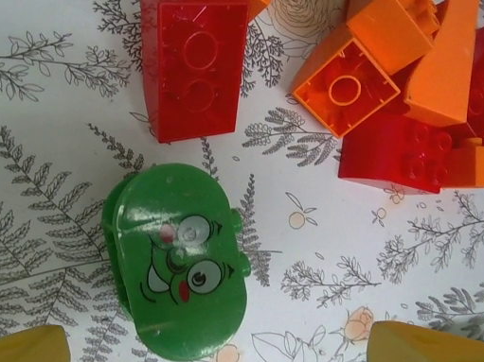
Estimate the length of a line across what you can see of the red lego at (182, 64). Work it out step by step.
Actual span ≈ 3.5 cm
Edges: (144, 65), (243, 63)
Apparent span = sqrt((243 - 144)^2 + (65 - 63)^2) = 99 px
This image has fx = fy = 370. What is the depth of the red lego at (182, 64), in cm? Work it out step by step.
Distance = focal length * actual span / apparent span = 370 * 3.5 / 99 = 13.1 cm
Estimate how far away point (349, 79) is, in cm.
15.3
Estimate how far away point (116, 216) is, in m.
0.11
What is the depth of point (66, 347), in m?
0.09
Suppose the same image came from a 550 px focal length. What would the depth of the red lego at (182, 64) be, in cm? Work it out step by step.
Distance = focal length * actual span / apparent span = 550 * 3.5 / 99 = 19.4 cm
